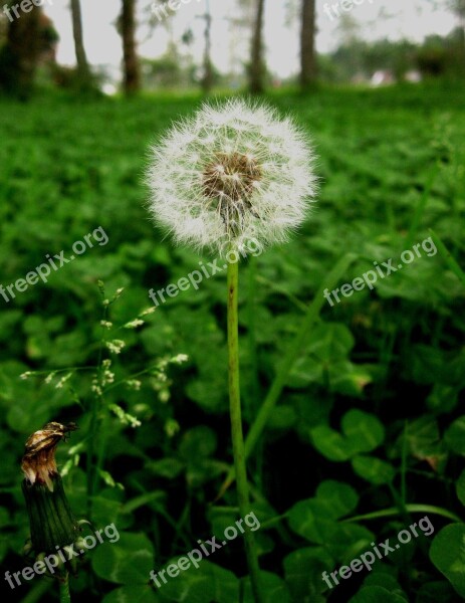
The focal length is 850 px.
Input: Ignore everything else; how wide is the white dandelion puff at (231, 178) in inches? Number only.
Output: 1.7
Input: Let me know the depth of the dandelion at (49, 500). Measure in inches. Number only.
Output: 7.3
Input: what length is the dandelion at (49, 500)
Measure in inches. Number only.
Output: 1.5
